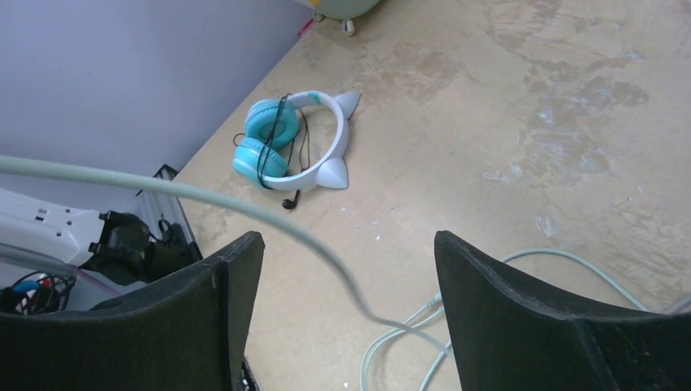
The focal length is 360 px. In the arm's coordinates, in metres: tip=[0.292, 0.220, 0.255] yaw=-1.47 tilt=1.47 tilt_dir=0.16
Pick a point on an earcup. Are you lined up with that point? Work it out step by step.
Earcup: pixel (248, 150)
Going straight down, the gripper lands at: (482, 337)
Offset right in the image: about -0.264 m
Offset up in the image: about 0.271 m
Image right, in the arm's axes = (cos(yaw), sin(yaw)) = (cos(-1.47), sin(-1.47)) = (0.101, -0.995)
Image up, in the arm's axes = (-sin(yaw), cos(yaw)) = (0.995, 0.101)
Move = offset right * image right + offset up * image up = -0.264 * (0.101, -0.995) + 0.271 * (0.995, 0.101) = (0.243, 0.290) m
Goal = tip + move = (0.292, 0.220) + (0.243, 0.290) = (0.535, 0.510) m
Distance to move = sqrt(0.243^2 + 0.290^2) = 0.378 m
Lined up (within 0.02 m)? 0.378 >= 0.02, so no
